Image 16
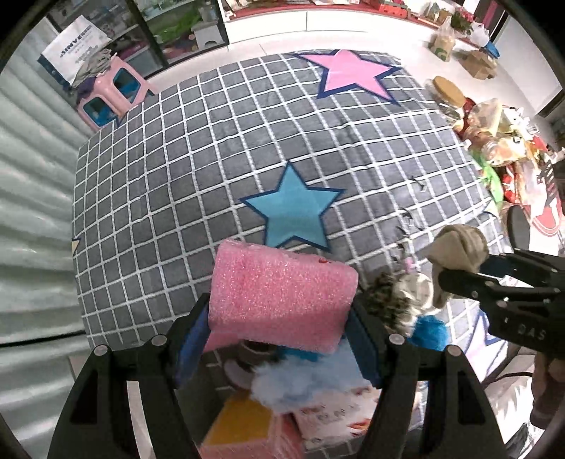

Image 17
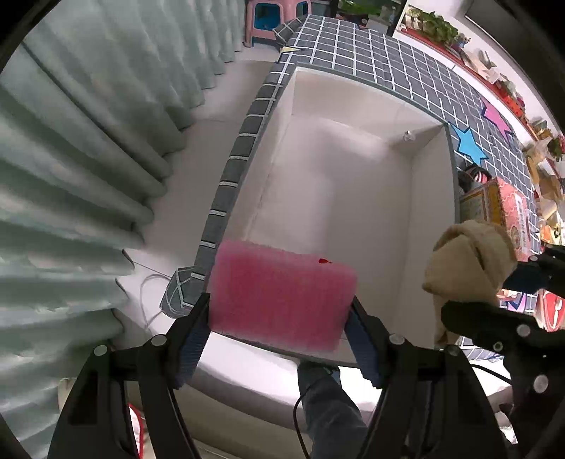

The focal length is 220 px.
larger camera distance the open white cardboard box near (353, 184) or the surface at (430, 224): The open white cardboard box near (353, 184).
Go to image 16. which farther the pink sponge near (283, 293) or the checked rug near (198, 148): The checked rug.
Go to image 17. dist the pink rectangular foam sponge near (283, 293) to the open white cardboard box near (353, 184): 20.9cm.
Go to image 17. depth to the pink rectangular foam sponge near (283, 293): 9.6cm.
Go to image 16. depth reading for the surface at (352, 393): 17.7cm.
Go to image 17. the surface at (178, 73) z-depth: 62.0cm.
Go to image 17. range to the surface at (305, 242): 24.1cm.
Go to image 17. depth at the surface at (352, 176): 25.8cm.
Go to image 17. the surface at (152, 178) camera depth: 73.4cm.
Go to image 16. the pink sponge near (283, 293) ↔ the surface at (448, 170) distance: 37.1cm.
